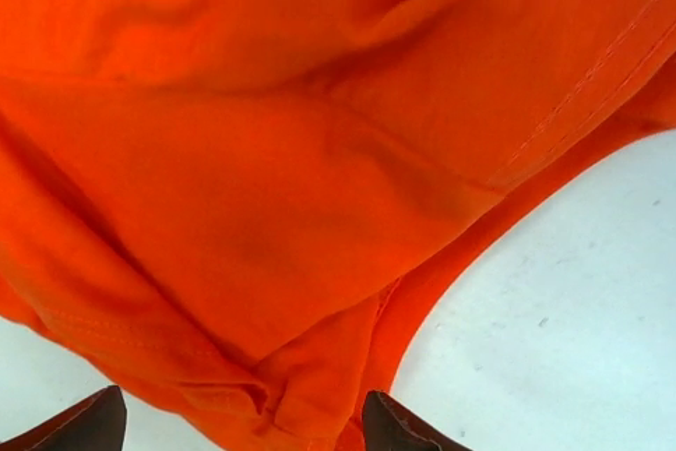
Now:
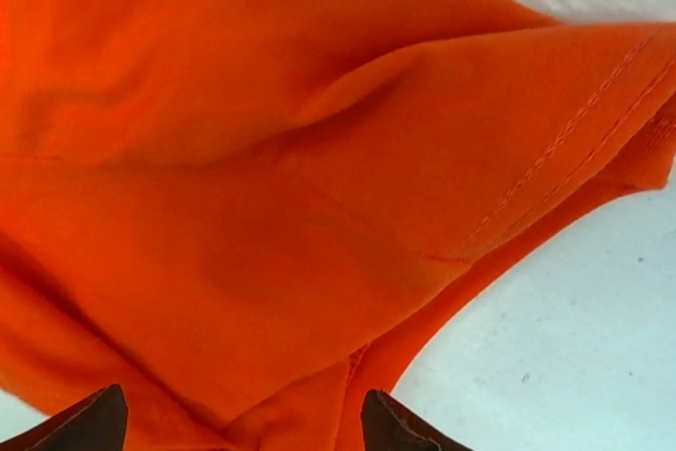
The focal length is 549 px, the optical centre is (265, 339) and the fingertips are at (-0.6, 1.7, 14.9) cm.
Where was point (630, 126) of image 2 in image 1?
[664, 51]
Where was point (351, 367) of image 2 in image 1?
[379, 307]
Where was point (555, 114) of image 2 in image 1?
[597, 37]
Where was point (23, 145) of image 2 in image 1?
[86, 66]
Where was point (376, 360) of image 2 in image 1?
[403, 300]
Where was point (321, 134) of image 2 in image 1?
[374, 62]
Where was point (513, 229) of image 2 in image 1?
[548, 156]
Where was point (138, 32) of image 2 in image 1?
out of view
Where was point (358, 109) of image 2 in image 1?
[415, 34]
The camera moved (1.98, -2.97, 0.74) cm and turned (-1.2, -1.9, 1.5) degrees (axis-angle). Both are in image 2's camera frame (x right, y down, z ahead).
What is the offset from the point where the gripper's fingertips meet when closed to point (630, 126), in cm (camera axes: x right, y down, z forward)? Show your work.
Match in image 1: (664, 51)
Lens distortion: small
Without the rotation = (664, 51) rotated by (1.2, 1.9, -1.5) degrees = (689, 18)
Shift in y = 18 - 126 = -108 px
Pixels from centre = 18 - 339 = -321 px
Depth = (focal length × move down - pixels from centre × move ahead) / shift = (549 × (-2.97) - (-321) × 0.74) / (-108) = (-1630.53 - (-237.54)) / (-108) = -1392.99 / (-108) = 12.9 cm
Right of the camera ≈ 8.7 cm
Down from the camera ≈ -5.1 cm
From the fingertips = (right, down, depth) - fingertips = (8.7, -5.1, 12.9) - (-0.6, 1.7, 14.9) = (9.3, -6.8, -2.0) cm
If I closed now, would that point be between the fingertips? no
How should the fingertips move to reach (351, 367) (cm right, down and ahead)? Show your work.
Match in image 1: (379, 307)
Lens distortion: small
Without the rotation = (379, 307) rotated by (1.2, 1.9, -1.5) degrees = (397, 292)
Shift in y = 292 - 367 = -75 px
Pixels from centre = 292 - 339 = -47 px
Depth = (focal length × move down - pixels from centre × move ahead) / shift = (549 × (-2.97) - (-47) × 0.74) / (-75) = (-1630.53 - (-34.78)) / (-75) = -1595.75 / (-75) = 21.3 cm
Right of the camera = (x - centre x) × depth / focal length = (351 - 265) × 21.3 / 549 = 3.3 cm
Down from the camera = (y - centre y) × depth / focal length = (367 - 339) × 21.3 / 549 = 1.1 cm
From the fingertips = (right, down, depth) - fingertips = (3.3, 1.1, 21.3) - (-0.6, 1.7, 14.9) = (3.9, -0.6, 6.4) cm
If I closed now, would that point be between the fingertips? no
